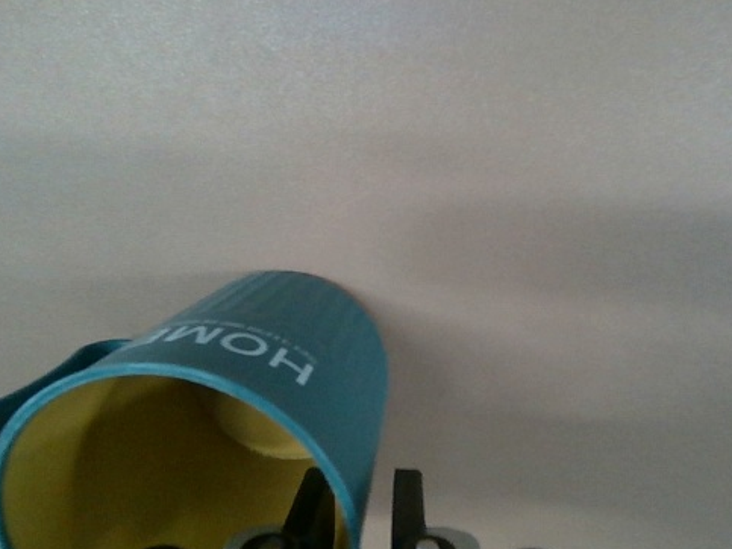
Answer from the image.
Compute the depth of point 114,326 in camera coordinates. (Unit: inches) 8.9 in
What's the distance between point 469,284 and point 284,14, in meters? 0.107 m
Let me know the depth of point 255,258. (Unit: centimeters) 21.2 cm
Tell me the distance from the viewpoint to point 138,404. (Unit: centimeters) 18.1 cm
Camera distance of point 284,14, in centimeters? 19.2 cm
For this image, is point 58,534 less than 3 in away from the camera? no
